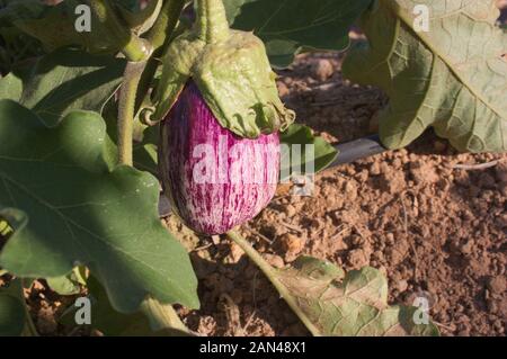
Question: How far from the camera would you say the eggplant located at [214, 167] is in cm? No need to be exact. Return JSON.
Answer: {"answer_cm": 83}

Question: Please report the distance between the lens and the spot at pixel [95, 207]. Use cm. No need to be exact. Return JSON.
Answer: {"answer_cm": 81}

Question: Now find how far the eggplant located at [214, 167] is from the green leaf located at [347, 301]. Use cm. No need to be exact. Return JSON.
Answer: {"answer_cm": 18}

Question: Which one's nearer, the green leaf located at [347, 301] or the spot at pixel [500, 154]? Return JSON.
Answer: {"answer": "green leaf located at [347, 301]"}

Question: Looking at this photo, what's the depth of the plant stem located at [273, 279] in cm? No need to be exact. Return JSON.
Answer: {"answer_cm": 96}

